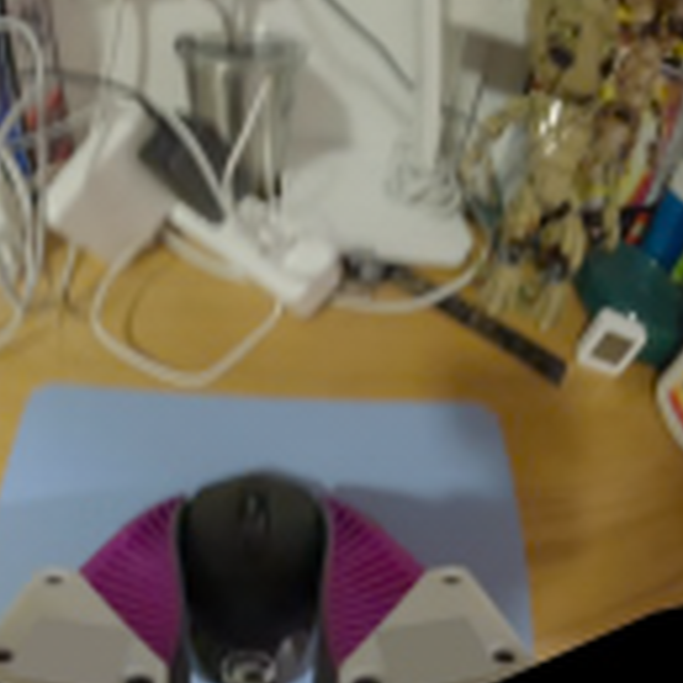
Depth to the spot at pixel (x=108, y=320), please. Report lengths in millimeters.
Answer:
Approx. 258 mm
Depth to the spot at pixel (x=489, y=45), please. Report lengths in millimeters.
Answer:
Approx. 319 mm
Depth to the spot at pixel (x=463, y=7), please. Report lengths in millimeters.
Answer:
Approx. 266 mm
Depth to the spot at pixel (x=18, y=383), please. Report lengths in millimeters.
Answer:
Approx. 217 mm
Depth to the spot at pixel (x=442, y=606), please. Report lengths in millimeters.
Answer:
Approx. 97 mm
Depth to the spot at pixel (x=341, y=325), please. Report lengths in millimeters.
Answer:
Approx. 286 mm
